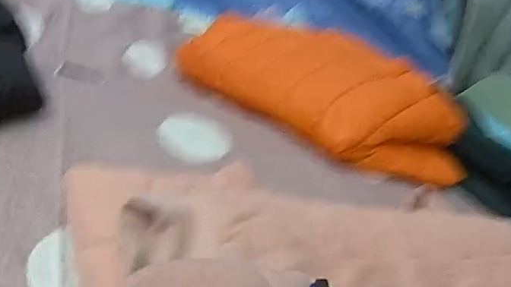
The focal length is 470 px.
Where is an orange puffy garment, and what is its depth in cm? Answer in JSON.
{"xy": [359, 104], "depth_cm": 50.4}
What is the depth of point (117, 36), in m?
0.68
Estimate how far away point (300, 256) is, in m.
0.28
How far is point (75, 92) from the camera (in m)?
0.40
